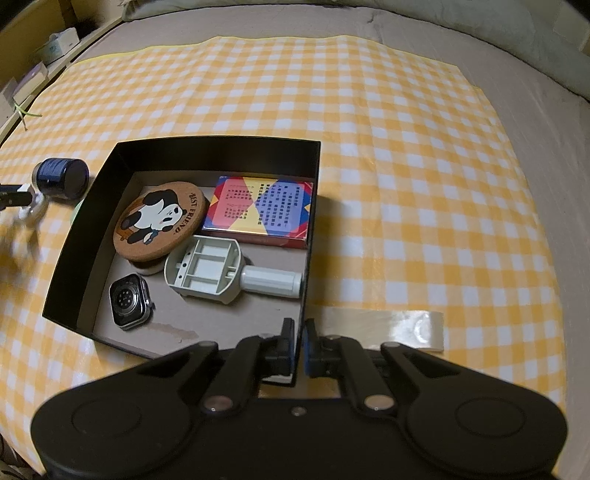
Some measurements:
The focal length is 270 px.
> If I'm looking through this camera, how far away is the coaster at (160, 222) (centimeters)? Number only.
21.7
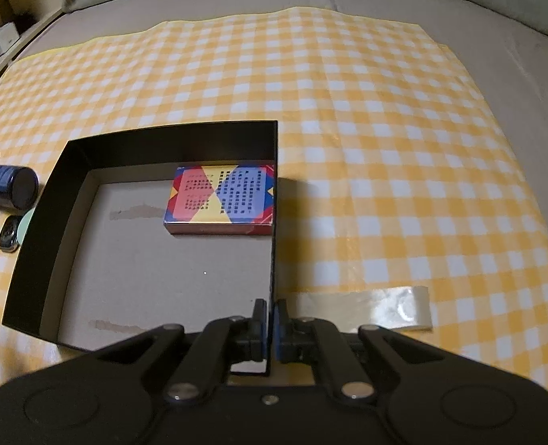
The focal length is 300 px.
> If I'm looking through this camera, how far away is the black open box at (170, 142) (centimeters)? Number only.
23.5
